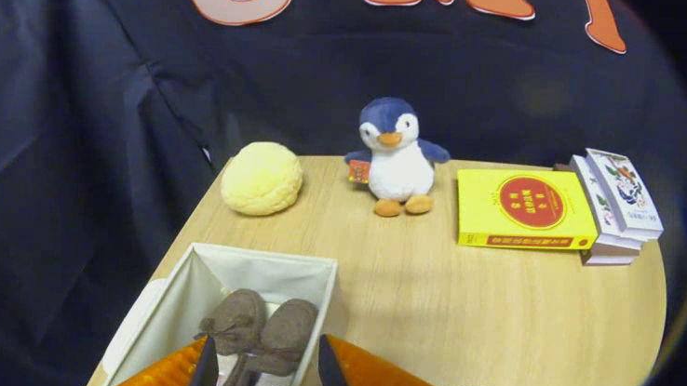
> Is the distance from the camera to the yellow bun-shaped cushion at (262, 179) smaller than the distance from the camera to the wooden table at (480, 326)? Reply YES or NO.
NO
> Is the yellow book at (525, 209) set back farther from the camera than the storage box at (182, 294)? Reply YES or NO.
YES
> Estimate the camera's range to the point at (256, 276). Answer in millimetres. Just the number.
358
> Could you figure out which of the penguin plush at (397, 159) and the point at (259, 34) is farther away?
point at (259, 34)
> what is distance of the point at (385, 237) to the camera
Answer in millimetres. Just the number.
540
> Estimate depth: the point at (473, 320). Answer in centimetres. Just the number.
39.4
